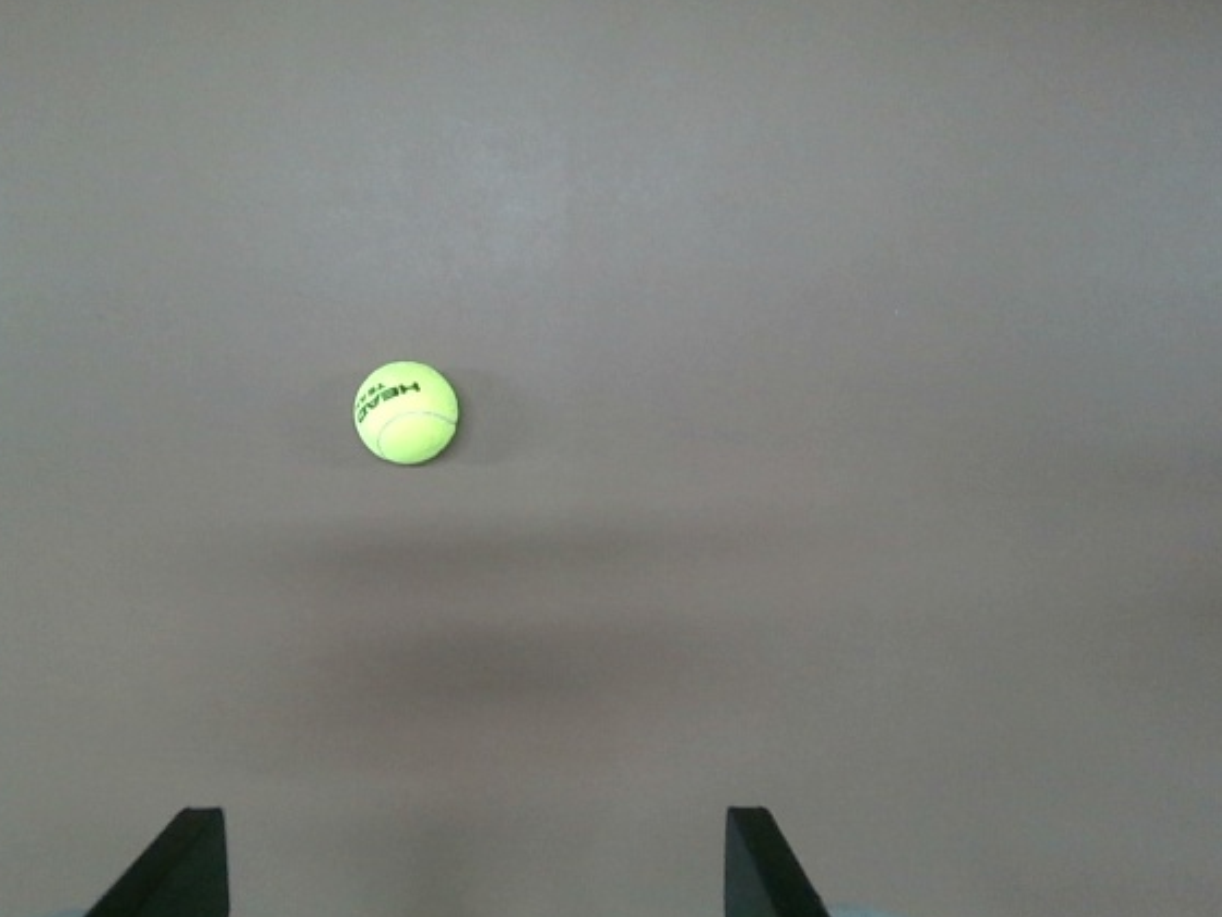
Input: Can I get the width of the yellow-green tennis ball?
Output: About 6.4 centimetres.
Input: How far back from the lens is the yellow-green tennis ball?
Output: About 52.2 centimetres.
